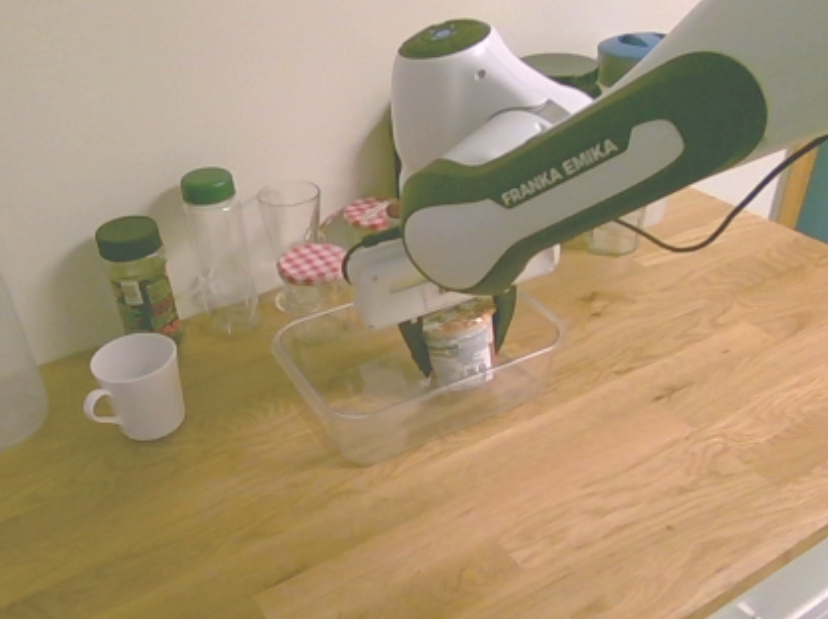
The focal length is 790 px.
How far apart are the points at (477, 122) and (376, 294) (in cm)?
18.5
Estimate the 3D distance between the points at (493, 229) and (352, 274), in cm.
22.7
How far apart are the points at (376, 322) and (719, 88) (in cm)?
40.1
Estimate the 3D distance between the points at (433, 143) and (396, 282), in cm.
14.7
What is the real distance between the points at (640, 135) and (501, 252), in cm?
12.0
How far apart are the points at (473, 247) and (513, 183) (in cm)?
5.5
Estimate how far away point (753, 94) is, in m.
0.370
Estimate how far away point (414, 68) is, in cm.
56.1
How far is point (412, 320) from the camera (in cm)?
74.9
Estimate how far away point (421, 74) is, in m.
0.560
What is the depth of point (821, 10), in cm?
34.7
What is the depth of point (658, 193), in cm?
41.7
